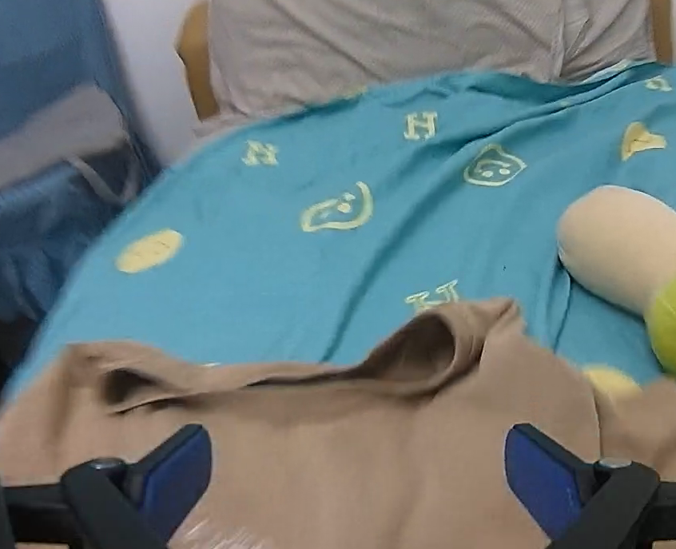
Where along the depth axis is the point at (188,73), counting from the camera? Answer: Approx. 0.960 meters.
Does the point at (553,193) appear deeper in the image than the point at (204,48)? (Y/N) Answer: N.
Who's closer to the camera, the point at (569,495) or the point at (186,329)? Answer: The point at (569,495).
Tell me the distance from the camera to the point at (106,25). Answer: Approx. 1.065 meters.
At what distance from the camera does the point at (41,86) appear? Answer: Approx. 1.091 meters.
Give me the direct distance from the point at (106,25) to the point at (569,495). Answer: Approx. 1.225 meters.
